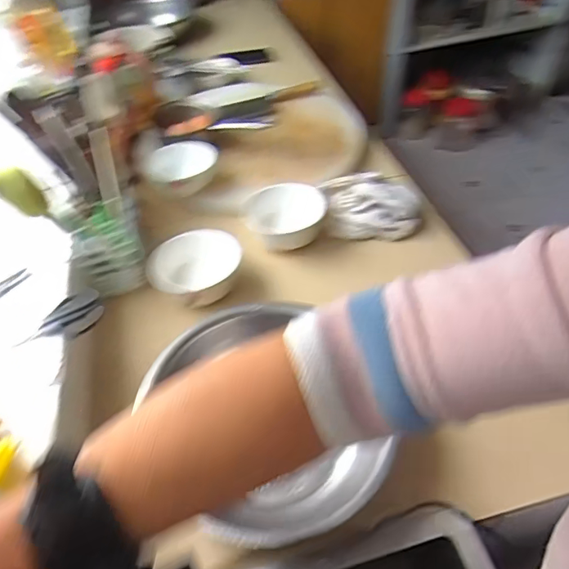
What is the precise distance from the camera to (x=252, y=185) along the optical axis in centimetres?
94.7

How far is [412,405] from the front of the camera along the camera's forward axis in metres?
0.238

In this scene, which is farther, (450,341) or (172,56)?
(172,56)

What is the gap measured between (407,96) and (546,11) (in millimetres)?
726

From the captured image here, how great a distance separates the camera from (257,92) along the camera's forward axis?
1105 mm

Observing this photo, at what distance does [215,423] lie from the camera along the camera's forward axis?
0.753 ft

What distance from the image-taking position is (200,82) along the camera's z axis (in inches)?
46.22

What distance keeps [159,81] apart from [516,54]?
1.841m

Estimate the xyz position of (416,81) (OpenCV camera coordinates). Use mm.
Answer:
(574, -887, 2126)

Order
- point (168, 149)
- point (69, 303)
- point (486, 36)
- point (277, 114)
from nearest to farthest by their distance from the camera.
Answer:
point (69, 303)
point (168, 149)
point (277, 114)
point (486, 36)

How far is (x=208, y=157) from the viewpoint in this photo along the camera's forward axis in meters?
0.896

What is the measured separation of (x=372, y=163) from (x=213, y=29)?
3.030 ft

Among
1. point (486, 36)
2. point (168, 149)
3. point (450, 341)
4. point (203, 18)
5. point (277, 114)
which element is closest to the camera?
point (450, 341)

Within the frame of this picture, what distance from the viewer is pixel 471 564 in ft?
1.673

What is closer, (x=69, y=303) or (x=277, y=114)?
(x=69, y=303)

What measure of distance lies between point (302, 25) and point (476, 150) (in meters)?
0.956

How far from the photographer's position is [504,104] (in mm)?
2292

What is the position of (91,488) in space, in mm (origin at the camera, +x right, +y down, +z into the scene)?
(-86, 91, 218)

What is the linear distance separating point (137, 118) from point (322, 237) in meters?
0.560

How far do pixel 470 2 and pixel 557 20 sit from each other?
0.441m

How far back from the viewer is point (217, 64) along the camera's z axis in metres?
1.208

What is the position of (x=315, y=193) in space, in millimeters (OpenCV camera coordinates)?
(53, -156, 831)

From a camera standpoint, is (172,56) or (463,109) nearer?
(172,56)
